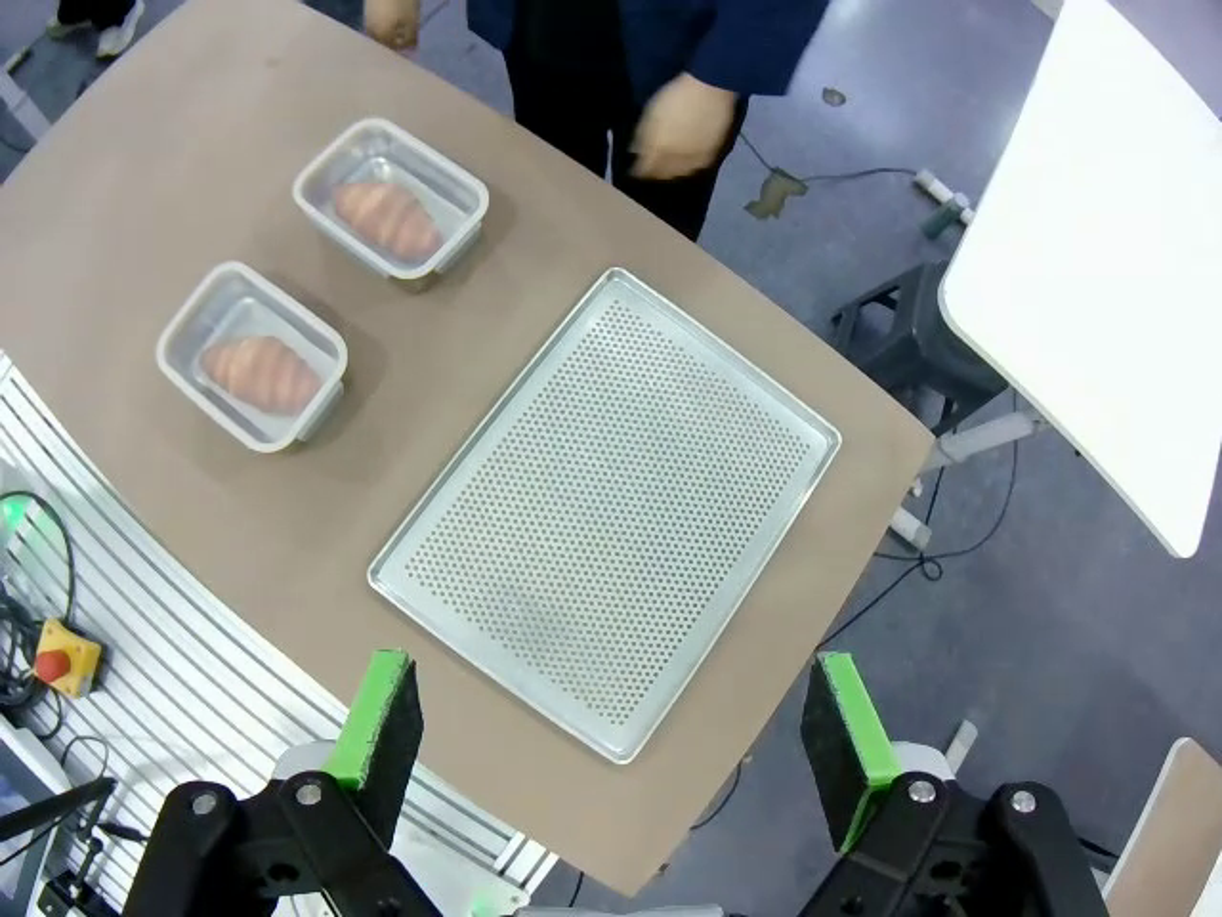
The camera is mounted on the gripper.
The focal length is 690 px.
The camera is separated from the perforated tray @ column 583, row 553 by sixty-six centimetres.
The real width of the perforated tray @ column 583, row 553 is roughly thirty-one centimetres.
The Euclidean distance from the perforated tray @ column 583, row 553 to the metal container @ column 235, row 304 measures forty-five centimetres.
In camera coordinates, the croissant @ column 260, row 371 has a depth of sixty centimetres.
